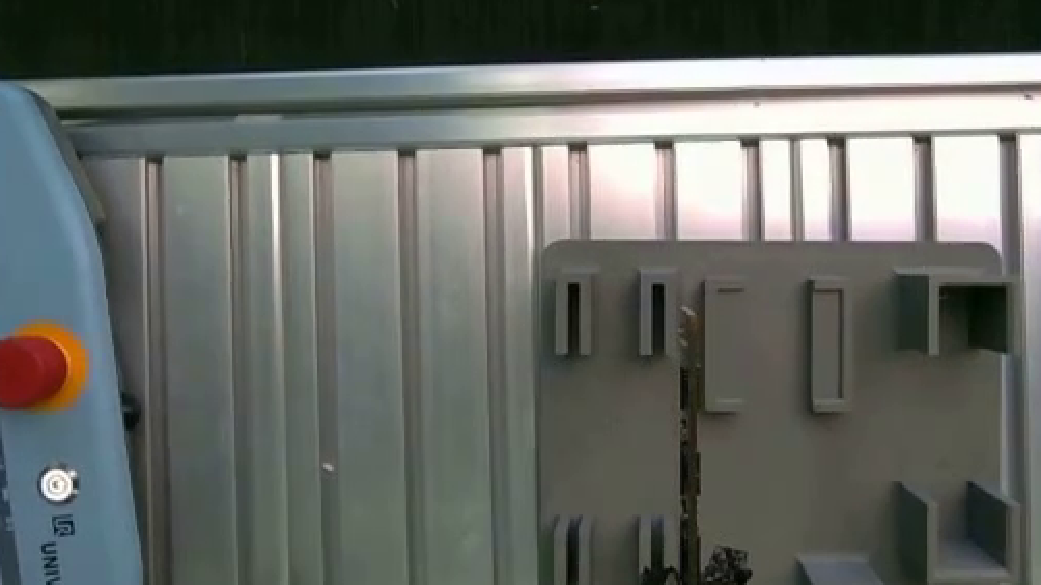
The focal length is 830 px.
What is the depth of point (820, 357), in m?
0.362
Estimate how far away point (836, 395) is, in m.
0.360
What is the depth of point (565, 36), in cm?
115.2
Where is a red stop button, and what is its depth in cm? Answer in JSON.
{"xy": [21, 368], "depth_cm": 32.2}
